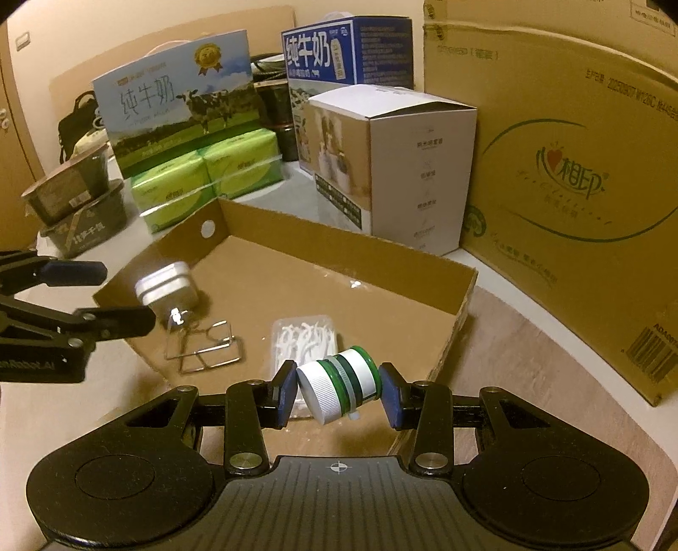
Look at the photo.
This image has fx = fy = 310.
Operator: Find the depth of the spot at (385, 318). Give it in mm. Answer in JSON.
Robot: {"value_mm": 306}
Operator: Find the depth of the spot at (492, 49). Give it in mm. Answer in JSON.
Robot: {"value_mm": 201}
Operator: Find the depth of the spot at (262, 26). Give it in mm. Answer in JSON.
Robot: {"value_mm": 1178}
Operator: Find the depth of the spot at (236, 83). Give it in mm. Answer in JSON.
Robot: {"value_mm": 433}
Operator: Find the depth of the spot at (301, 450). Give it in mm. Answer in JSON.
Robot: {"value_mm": 222}
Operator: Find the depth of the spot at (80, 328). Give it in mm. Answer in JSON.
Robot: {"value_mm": 110}
